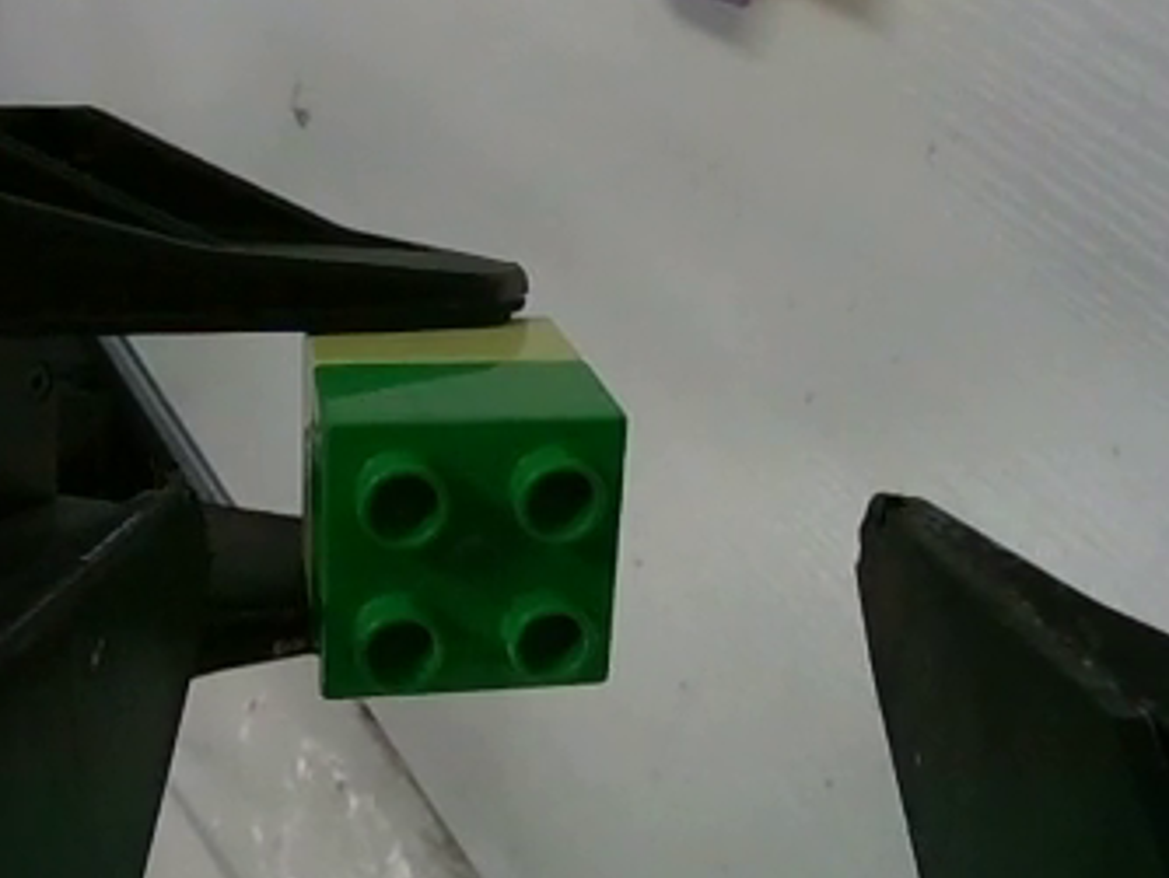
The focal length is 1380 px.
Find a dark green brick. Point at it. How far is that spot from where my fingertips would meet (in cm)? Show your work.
Where the fingertips would meet: pixel (527, 520), depth ≈ 14.9 cm
Dark green brick: pixel (463, 522), depth ≈ 14.1 cm
Ahead = object depth - fingertip depth = 14.1 - 14.9 = -0.8 cm
Right of the fingertips ≈ -0.6 cm
Down from the fingertips ≈ -0.1 cm
Straight-line distance = sqrt(ahead^2 + right^2 + down^2) = sqrt((-0.8)^2 + (-0.6)^2 + (-0.1)^2) = 1.0 cm
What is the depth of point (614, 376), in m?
0.393
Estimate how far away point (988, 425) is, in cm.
31.5
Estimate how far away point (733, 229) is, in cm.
36.6
